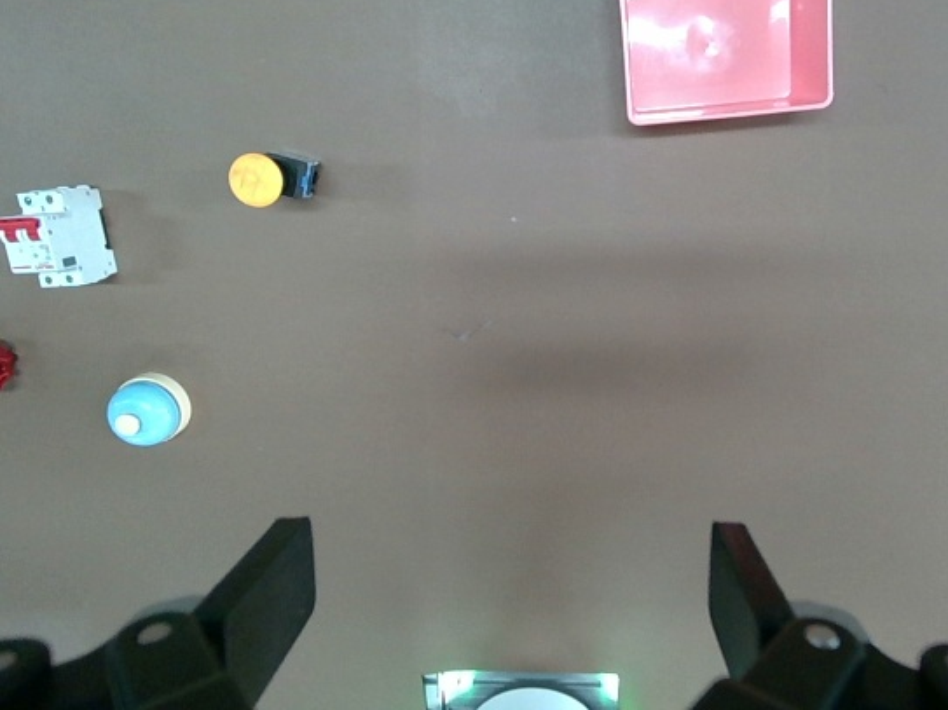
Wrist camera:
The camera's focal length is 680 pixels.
Right now, the yellow button is 416 millimetres from the gripper tips.
